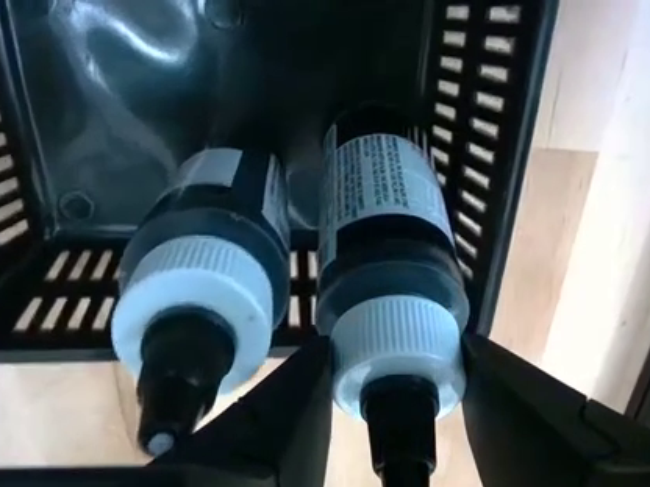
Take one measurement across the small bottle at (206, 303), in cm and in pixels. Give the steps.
Real size ≈ 3.0 cm
Edge pixels: (121, 290), (283, 316)
Size in the image = √((283 − 121)² + (316 − 290)²) = 164 px
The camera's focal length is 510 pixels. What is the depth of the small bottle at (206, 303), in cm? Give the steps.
Distance = focal length × real size / size in the image = 510 × 3.0 / 164 = 9.3 cm
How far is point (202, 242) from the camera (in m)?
0.092
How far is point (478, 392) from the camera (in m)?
0.092
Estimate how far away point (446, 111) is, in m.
0.156
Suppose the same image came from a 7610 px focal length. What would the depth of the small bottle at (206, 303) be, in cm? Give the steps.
Distance = focal length × real size / size in the image = 7610 × 3.0 / 164 = 139.2 cm
